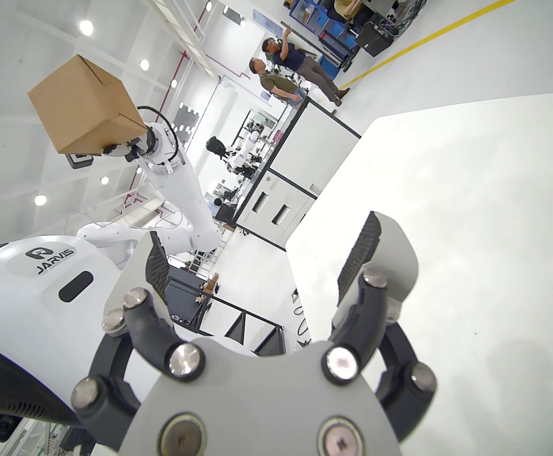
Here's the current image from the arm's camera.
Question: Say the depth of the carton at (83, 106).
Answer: About 8.7 in.

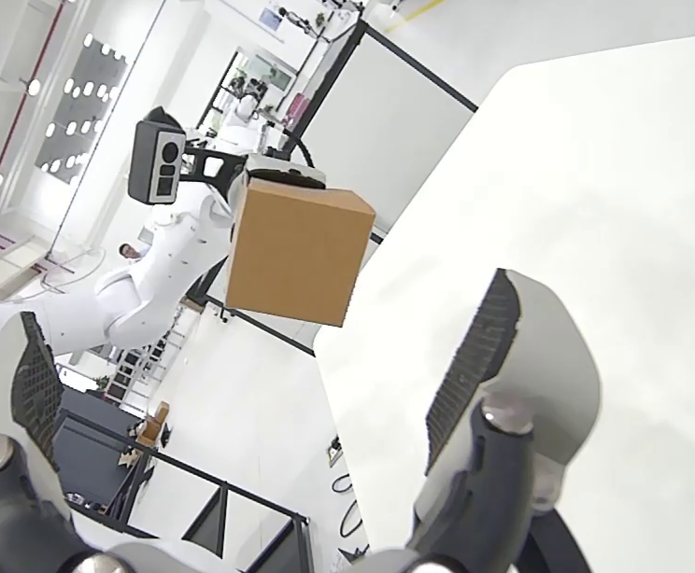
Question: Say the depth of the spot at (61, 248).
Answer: About 202.0 in.

